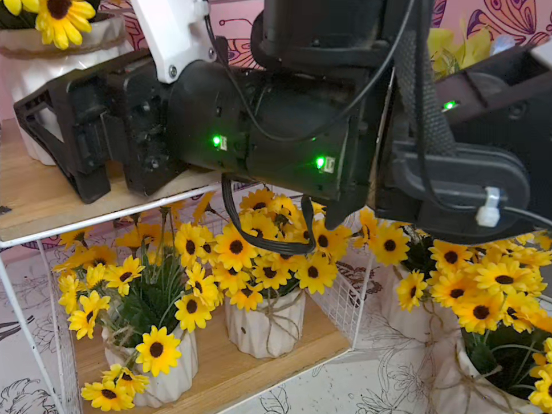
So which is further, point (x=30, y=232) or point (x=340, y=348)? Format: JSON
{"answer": "point (x=340, y=348)"}

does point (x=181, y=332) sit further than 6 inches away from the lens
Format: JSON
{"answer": true}

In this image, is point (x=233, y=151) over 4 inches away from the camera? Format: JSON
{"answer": true}

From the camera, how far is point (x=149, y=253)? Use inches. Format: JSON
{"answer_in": 14.2}

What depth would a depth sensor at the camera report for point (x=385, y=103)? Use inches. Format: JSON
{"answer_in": 7.2}

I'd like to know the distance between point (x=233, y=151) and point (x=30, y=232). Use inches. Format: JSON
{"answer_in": 4.9}

